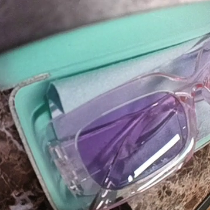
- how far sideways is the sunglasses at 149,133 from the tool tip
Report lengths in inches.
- Roughly 1.0 inches to the right.
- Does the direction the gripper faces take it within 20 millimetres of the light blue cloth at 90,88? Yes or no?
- no
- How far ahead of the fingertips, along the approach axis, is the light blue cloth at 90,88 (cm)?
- Approximately 1.1 centimetres.
